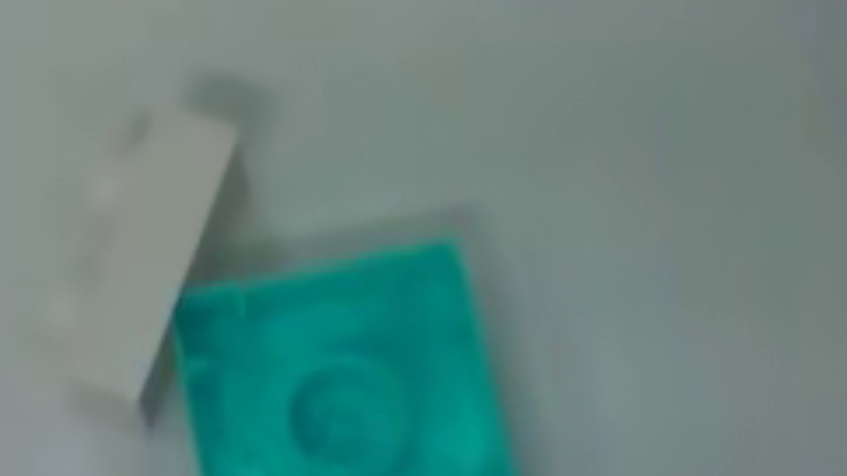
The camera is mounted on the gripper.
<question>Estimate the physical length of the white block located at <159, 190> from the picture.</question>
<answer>~33 millimetres</answer>
